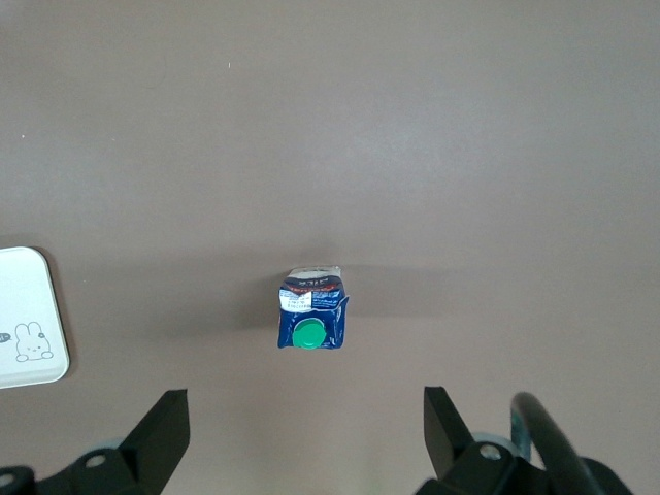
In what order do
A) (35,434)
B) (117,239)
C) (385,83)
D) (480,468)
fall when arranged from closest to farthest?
(480,468) < (385,83) < (117,239) < (35,434)

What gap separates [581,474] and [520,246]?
560 mm

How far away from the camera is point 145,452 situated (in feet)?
0.378

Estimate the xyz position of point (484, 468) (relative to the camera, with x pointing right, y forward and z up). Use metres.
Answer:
(0.037, 0.097, -0.054)

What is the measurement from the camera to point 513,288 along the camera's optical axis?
24.12 inches

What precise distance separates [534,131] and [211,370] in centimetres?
61.4

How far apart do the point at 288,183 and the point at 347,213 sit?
0.323 feet

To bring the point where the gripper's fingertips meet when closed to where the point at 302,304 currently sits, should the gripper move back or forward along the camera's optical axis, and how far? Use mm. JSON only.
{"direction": "forward", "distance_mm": 248}

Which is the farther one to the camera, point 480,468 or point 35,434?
point 35,434

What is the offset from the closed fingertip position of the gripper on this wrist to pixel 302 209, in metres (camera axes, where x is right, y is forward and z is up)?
(-0.034, 0.435, 0.119)

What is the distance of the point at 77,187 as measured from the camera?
59.6cm

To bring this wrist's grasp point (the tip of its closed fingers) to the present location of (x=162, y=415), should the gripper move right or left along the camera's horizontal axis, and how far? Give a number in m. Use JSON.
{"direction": "left", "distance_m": 0.047}

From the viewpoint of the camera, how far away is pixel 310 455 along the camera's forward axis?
66.2 cm

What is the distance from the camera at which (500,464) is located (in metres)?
0.099

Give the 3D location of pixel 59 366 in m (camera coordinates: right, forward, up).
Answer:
(-0.437, 0.632, -0.188)

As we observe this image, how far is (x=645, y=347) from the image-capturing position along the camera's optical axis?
0.625 m

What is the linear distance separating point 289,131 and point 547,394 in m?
0.580

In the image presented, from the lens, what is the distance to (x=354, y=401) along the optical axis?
64.5 cm

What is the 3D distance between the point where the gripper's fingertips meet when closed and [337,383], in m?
0.502

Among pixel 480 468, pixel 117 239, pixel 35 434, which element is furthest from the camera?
pixel 35 434

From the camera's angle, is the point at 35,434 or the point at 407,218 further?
the point at 35,434

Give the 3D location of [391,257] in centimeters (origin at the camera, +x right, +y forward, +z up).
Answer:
(9.0, 60.8, -1.2)

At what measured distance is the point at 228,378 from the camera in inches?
25.28

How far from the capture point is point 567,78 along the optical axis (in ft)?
1.851

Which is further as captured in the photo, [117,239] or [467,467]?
[117,239]

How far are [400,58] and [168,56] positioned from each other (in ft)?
1.087

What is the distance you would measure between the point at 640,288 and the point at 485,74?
40.5 cm
